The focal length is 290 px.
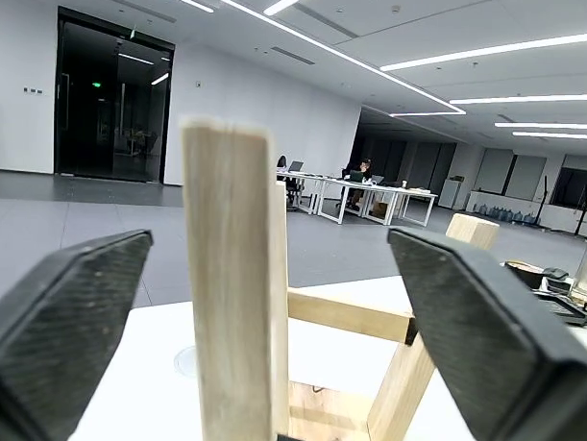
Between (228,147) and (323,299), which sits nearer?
(228,147)

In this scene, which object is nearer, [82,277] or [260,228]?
[82,277]

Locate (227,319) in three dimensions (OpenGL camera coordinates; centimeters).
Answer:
(-2.5, -3.7, -10.7)

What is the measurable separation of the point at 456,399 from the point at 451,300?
0.082 ft

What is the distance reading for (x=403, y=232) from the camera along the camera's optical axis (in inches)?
3.65

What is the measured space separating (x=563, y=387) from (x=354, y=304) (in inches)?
8.48

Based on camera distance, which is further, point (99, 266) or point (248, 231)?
point (248, 231)

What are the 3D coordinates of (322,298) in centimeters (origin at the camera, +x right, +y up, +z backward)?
(2.6, -7.0, -25.9)

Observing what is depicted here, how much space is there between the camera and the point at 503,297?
0.201ft

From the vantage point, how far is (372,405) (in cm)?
29.5

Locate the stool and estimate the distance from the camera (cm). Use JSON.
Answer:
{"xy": [230, 297], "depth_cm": 10.5}

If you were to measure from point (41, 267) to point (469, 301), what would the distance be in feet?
0.324

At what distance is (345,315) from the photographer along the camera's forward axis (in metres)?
0.259

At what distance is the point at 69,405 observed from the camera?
66mm

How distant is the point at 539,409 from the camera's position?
5.3 cm

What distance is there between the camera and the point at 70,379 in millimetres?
66

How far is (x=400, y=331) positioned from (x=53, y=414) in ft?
0.808

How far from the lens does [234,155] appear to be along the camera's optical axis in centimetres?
9.3
